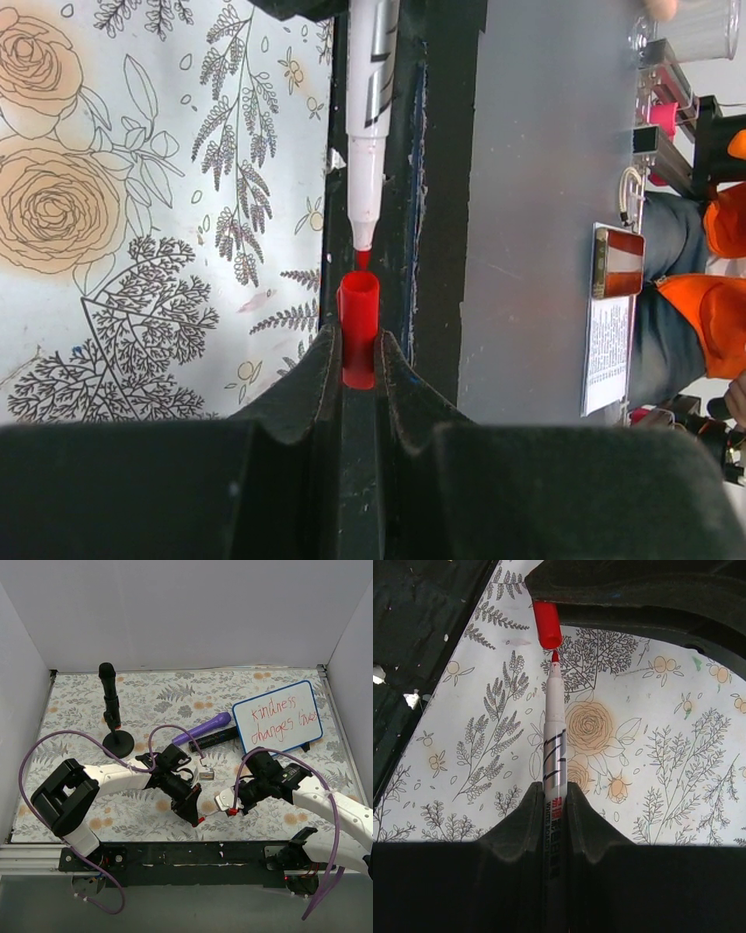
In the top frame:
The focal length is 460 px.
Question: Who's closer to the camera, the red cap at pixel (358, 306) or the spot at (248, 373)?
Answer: The red cap at pixel (358, 306).

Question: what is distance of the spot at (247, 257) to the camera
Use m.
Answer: Approximately 0.185m.

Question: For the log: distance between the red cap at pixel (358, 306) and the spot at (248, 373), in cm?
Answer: Approximately 8.3cm.

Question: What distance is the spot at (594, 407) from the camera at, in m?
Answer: Approximately 0.514m.

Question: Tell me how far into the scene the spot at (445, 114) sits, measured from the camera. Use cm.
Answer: Approximately 27.6cm.

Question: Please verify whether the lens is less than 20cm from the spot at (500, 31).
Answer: No.

